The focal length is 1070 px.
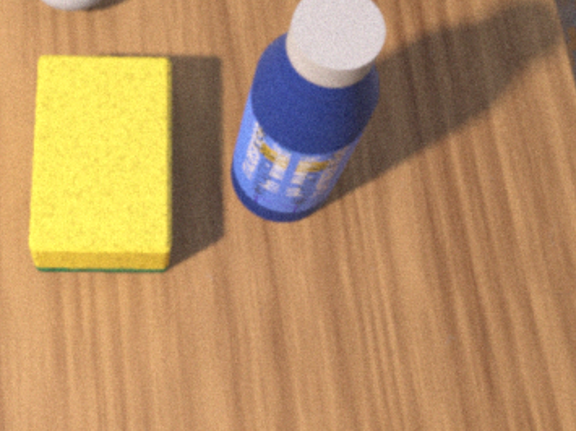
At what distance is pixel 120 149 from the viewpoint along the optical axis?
0.425m

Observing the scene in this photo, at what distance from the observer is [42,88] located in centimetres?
42.8

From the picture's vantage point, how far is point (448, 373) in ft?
1.479

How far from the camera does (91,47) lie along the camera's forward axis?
1.556 ft

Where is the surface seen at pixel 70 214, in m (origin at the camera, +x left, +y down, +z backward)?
(0.085, 0.000, -0.413)

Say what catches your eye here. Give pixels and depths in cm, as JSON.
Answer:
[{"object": "bottle", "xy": [309, 106], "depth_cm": 36.0}, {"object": "sponge", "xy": [101, 164], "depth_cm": 42.2}]

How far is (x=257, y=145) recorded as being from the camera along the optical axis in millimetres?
400

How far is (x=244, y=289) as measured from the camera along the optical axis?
0.449 metres

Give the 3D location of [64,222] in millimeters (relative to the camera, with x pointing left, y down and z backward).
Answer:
(88, 3, -412)

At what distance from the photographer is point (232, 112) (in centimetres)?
47.4

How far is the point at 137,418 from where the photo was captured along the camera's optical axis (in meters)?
0.426
